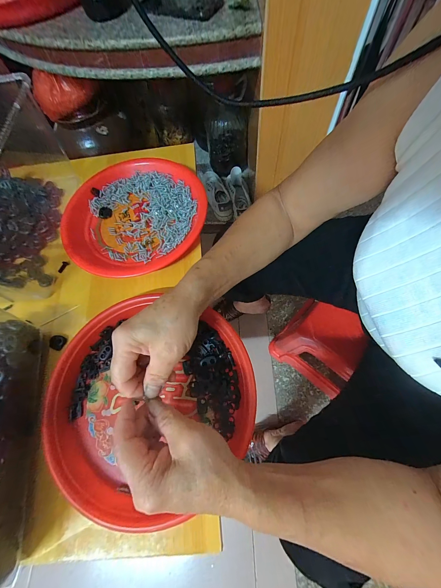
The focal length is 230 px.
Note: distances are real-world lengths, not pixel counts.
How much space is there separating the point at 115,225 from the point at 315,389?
0.728 meters

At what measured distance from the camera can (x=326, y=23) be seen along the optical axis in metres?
0.404

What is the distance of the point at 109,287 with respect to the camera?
0.347 metres

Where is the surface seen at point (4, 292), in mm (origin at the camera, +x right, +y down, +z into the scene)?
(-324, -3, 345)

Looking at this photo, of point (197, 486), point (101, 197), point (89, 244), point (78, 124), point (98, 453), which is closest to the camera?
point (197, 486)

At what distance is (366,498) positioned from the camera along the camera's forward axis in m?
0.193

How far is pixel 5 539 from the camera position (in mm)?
215

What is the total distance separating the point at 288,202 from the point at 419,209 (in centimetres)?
14.1

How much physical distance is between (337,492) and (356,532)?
0.080 ft

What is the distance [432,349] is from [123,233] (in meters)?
0.411

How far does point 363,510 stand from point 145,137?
1244mm

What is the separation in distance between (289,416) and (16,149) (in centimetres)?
92.8

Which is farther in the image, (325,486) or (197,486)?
(325,486)

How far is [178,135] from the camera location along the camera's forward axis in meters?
1.048

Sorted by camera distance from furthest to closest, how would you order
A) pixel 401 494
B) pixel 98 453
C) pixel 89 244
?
1. pixel 89 244
2. pixel 98 453
3. pixel 401 494

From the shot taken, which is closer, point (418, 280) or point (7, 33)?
point (418, 280)

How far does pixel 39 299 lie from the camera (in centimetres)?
34.4

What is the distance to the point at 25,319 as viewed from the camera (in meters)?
0.338

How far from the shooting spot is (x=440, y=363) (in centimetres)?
19.9

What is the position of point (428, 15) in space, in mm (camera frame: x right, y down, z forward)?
(356, -479, 394)

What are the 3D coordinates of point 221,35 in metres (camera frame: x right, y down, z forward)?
(0.001, -0.504, 0.448)

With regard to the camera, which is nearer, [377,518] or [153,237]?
[377,518]

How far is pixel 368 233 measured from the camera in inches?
9.97
